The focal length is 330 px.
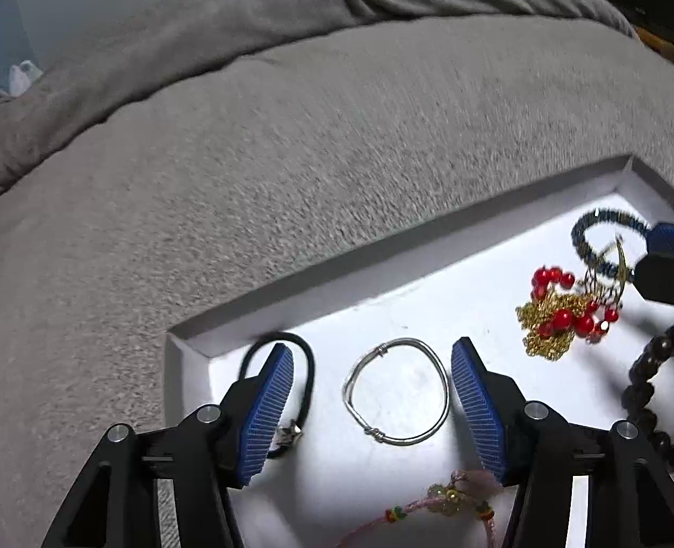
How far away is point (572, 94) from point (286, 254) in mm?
328

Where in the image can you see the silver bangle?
(398, 397)

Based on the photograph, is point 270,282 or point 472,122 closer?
point 270,282

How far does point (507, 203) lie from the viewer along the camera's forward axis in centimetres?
14.5

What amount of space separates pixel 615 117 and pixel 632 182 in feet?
0.466

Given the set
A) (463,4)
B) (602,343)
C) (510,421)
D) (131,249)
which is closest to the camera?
(510,421)

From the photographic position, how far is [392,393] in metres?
0.138

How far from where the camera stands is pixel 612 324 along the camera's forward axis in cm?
12.3

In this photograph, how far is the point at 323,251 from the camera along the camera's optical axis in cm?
18.9

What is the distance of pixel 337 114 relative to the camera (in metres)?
0.272

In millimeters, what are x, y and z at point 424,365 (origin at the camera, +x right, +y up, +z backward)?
(39, -41, -141)

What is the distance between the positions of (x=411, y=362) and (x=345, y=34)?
0.495 meters

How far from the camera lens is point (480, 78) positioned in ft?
0.907

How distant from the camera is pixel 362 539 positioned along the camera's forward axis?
10.3 cm

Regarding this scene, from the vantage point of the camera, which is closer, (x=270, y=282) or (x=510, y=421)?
(x=510, y=421)

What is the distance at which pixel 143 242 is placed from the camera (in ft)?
0.747

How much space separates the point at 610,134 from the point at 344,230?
25.5 centimetres

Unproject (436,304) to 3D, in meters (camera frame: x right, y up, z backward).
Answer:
(0.048, -0.015, -0.155)
